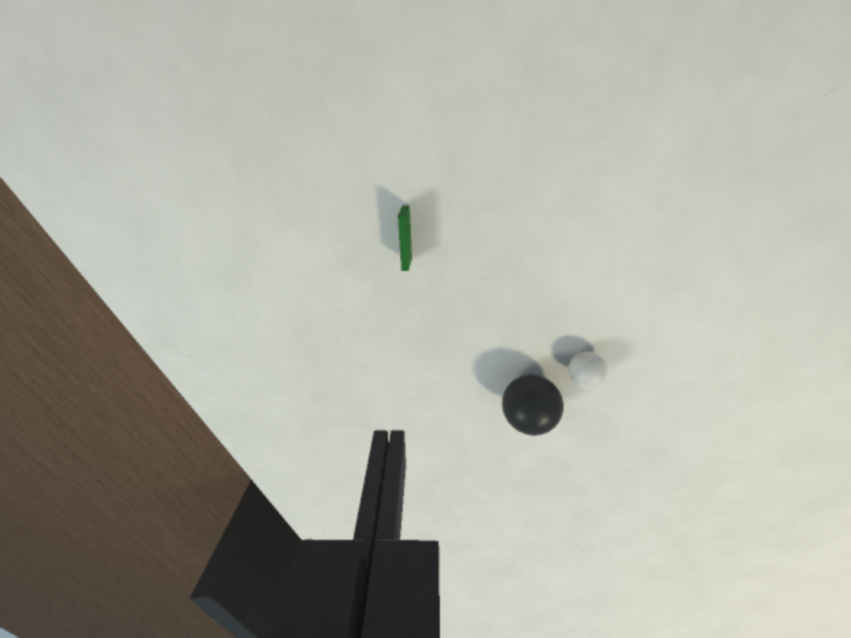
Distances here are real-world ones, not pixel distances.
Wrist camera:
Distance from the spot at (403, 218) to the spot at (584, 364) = 9.4 in
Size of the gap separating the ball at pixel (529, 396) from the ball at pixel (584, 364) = 0.7 in
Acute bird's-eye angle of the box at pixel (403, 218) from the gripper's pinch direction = 89 deg
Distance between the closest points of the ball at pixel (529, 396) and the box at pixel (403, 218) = 6.8 in
